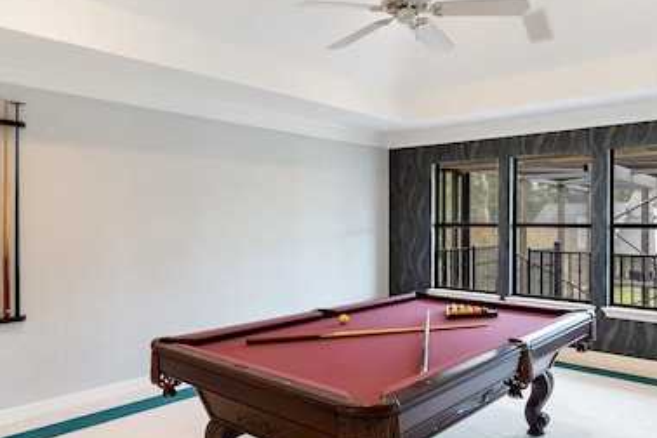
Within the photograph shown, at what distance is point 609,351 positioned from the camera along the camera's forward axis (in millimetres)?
5258

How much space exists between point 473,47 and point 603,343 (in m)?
3.15

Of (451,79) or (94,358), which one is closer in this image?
(94,358)

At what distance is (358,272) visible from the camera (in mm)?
6619

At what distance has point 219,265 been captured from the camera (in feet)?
16.3

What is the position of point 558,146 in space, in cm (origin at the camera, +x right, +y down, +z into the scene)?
(238, -73, 565)

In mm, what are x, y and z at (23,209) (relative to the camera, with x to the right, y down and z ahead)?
(-2204, -65, 3722)

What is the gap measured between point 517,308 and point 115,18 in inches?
136

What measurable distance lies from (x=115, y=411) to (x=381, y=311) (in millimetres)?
2144

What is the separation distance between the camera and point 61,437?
336 cm

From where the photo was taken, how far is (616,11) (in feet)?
14.5

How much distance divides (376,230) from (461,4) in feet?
14.6

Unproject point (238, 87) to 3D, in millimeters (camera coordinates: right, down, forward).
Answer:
(-760, -1095, 4483)

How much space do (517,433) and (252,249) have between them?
291cm

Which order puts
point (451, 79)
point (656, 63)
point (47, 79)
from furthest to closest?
point (451, 79), point (656, 63), point (47, 79)

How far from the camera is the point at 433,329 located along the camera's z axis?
3.11 m

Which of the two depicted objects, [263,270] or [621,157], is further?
[621,157]

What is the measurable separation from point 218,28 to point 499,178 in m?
3.51

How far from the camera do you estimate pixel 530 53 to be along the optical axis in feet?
16.4

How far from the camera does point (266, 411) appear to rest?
2031 millimetres

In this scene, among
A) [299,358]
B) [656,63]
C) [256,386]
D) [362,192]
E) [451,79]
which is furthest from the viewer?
[362,192]

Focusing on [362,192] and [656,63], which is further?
[362,192]

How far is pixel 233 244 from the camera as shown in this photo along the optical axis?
5.11 metres
